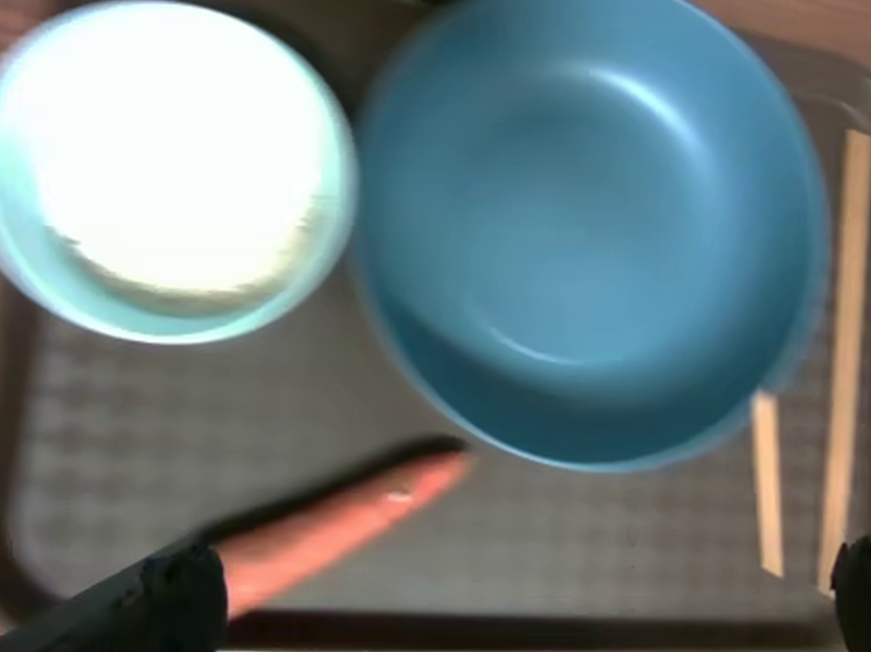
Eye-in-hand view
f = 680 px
To reach the orange carrot, the small light blue bowl seen at (161, 168) would have to move horizontally in the image, toward the right.
The gripper lines up with the large dark blue bowl seen at (590, 222) by moving to the right.
Vertical direction in the photo, the large dark blue bowl seen at (590, 222) to the orange carrot: down.
